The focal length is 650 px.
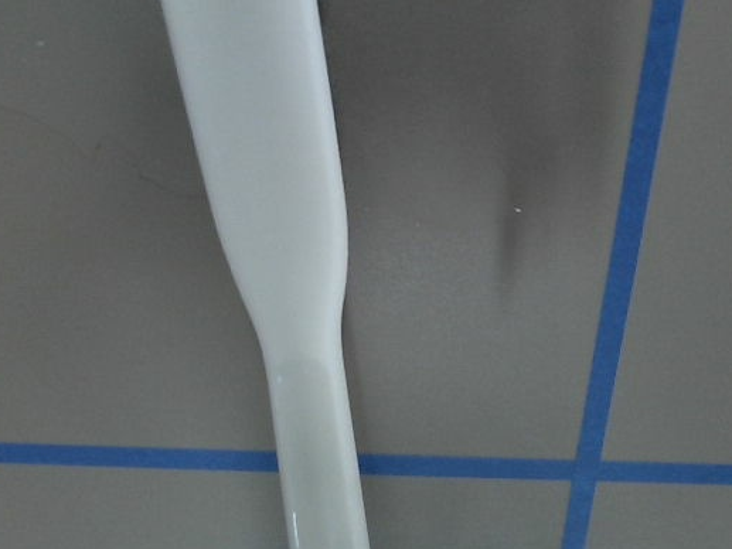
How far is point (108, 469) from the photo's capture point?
0.27 metres

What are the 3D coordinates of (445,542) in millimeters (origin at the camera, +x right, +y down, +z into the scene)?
(34, 117, 285)

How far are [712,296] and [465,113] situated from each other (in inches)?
4.59

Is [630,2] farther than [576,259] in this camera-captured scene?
No

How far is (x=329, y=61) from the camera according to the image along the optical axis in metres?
0.22

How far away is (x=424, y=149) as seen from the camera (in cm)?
22.9

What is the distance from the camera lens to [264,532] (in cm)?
28.3

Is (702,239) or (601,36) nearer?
(601,36)

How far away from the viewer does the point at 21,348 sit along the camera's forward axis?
253mm

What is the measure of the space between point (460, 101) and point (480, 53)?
16 mm

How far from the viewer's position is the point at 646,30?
0.710 ft

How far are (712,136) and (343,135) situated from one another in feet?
0.42

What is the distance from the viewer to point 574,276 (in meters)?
0.24

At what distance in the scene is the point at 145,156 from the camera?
22.9 centimetres

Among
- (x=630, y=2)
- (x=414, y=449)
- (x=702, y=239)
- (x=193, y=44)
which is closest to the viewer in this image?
(x=193, y=44)

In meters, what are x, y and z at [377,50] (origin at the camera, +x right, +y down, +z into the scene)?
(0.004, -0.074, 0.218)

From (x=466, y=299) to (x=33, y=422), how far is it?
18.3cm

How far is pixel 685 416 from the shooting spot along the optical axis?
0.869 feet

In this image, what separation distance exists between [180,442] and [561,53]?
0.677 ft

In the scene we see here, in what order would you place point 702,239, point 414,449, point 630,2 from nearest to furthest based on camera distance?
point 630,2 → point 702,239 → point 414,449

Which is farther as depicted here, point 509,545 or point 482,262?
point 509,545

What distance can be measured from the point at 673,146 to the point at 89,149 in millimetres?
203

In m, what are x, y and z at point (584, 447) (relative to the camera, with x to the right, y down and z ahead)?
(0.089, 0.071, 0.270)
